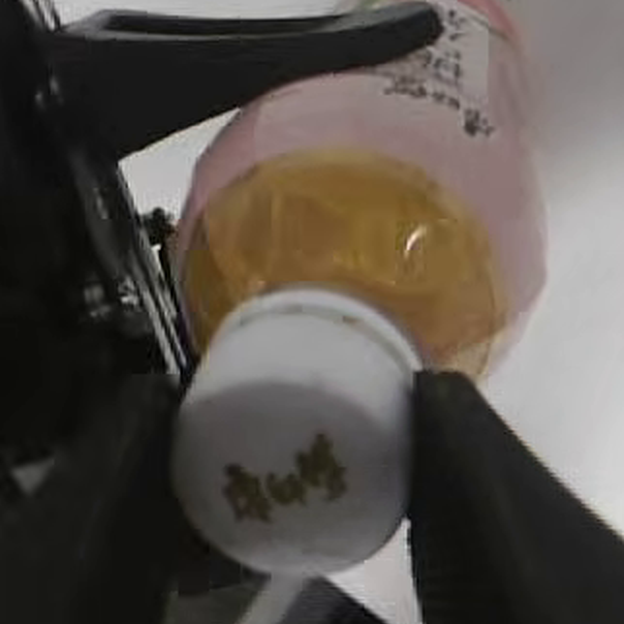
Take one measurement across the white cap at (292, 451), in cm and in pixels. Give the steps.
Real size ~ 3.6 cm
Opposite edges: (280, 572), (309, 288)
Apparent size = sqrt((309 - 280)**2 + (572 - 288)**2) = 285 px
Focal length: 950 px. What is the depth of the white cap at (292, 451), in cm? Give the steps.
Depth = focal length * real size / apparent size = 950 * 3.6 / 285 = 12.0 cm
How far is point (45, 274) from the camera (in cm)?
19.8
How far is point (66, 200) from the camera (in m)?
0.202
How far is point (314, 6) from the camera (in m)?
0.348
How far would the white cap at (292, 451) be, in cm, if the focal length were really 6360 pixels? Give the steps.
Depth = focal length * real size / apparent size = 6360 * 3.6 / 285 = 80.3 cm
